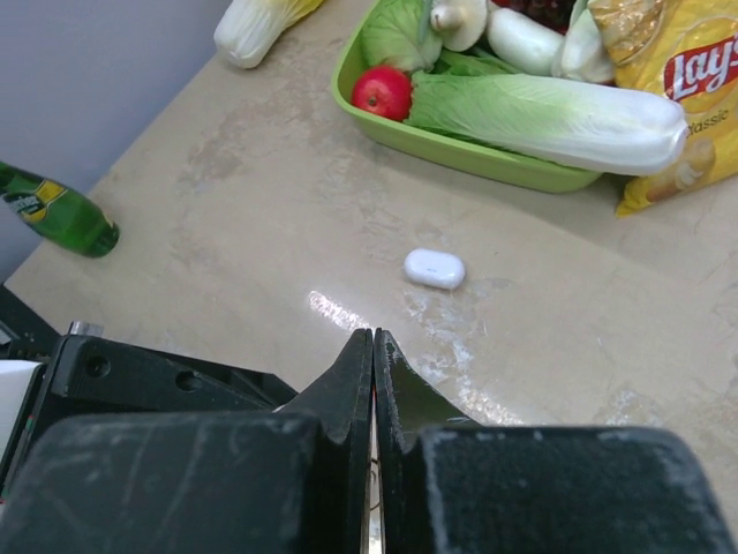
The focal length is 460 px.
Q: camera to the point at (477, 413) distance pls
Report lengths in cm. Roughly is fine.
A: 45 cm
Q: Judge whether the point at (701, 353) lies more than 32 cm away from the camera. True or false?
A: True
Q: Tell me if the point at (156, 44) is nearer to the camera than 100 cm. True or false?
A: True
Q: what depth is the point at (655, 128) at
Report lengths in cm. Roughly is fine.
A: 36 cm
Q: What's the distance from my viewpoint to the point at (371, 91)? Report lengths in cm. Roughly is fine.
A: 52 cm
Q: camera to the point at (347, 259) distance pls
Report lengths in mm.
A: 539 mm
